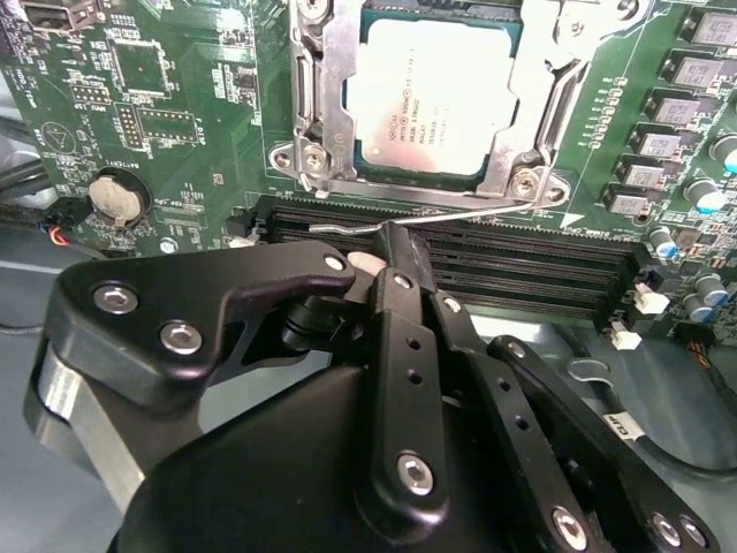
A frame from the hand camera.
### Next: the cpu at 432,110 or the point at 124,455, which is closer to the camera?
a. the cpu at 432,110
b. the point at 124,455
b

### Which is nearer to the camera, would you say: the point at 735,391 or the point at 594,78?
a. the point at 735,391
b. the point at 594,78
b

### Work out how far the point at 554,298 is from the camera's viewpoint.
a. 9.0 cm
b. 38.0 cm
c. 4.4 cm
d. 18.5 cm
d

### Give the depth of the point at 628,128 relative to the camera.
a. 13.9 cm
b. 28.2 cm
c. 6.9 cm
a

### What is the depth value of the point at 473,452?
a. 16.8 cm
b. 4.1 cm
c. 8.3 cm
c

